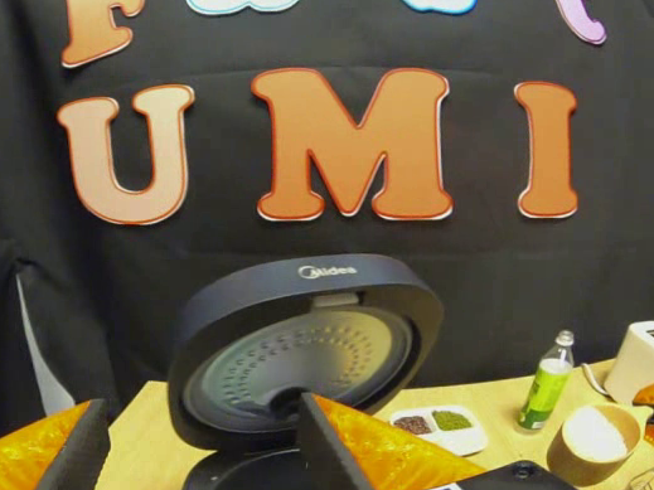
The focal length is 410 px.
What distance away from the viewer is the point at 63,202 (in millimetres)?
818

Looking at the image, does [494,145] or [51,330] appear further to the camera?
[51,330]

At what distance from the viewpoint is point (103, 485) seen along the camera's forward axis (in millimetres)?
421

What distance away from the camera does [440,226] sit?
2.384 feet

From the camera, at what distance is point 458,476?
0.298 ft

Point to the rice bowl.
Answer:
(591, 437)

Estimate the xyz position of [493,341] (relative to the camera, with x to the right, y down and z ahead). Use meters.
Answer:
(0.360, 0.220, 0.772)

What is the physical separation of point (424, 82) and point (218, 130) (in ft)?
1.335

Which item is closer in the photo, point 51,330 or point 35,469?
point 35,469

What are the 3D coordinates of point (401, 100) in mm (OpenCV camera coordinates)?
(150, -287, 682)

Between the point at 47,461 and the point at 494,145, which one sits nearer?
the point at 47,461

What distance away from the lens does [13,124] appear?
70.7 centimetres

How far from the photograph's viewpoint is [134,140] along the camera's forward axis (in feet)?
2.427

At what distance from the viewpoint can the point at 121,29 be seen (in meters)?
0.676

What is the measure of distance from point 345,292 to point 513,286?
0.613 meters

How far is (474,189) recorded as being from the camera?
714 mm

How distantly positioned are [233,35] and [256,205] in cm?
39.0

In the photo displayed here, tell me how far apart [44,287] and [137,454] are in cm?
61.2
